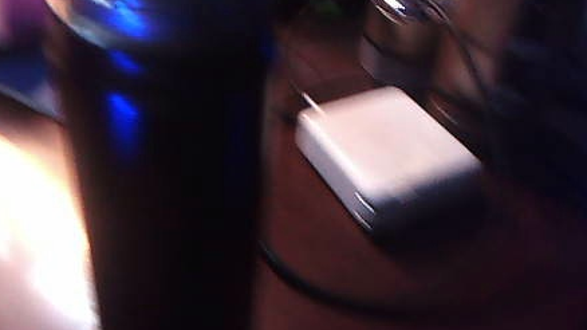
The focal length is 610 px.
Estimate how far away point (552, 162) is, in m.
0.400
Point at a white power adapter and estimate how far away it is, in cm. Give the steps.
Position in the image: (390, 161)
Endpoints: (344, 98), (434, 212)
Apparent span = √((434 - 344)² + (212 - 98)²) = 145 px
Real span ≈ 8.9 cm
Distance = focal length · real span / apparent span = 610 · 8.9 / 145 = 37.4 cm
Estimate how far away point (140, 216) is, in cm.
17.9
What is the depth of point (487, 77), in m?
0.379
